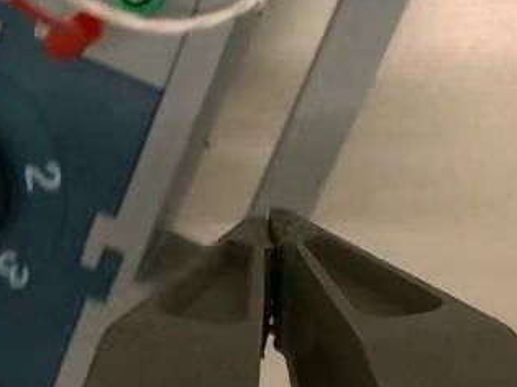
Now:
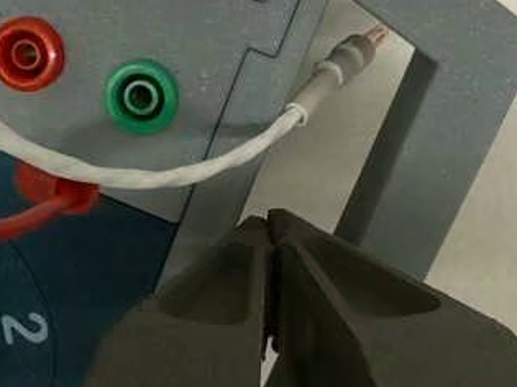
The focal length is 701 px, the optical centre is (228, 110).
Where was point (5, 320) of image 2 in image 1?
[28, 171]
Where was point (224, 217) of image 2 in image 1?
[198, 83]
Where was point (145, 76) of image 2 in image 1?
out of view
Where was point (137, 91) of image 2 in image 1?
out of view
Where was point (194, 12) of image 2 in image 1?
out of view
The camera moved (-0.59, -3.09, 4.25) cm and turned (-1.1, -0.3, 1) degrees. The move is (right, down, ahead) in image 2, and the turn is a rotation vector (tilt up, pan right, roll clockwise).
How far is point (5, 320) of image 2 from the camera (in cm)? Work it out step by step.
Match in image 1: (28, 171)
Lens distortion: small
Without the rotation = (28, 171) rotated by (1.1, 0.3, -1) degrees = (33, 161)
Disparity in y = 161 - 320 = -159 px
Pixels from centre = 161 - 110 = 51 px
Depth = (focal length × move down - pixels from centre × move ahead) / disparity = (701 × (-3.09) - 51 × 4.25) / (-159) = (-2166.09 - 216.75) / (-159) = -2382.84 / (-159) = 15.0 cm
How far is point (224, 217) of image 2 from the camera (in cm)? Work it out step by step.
Match in image 1: (198, 83)
Lens distortion: small
Without the rotation = (198, 83) rotated by (1.1, 0.3, -1) degrees = (201, 70)
Disparity in y = 70 - 217 = -147 px
Pixels from centre = 70 - 110 = -40 px
Depth = (focal length × move down - pixels from centre × move ahead) / disparity = (701 × (-3.09) - (-40) × 4.25) / (-147) = (-2166.09 - (-170)) / (-147) = -1996.09 / (-147) = 13.6 cm
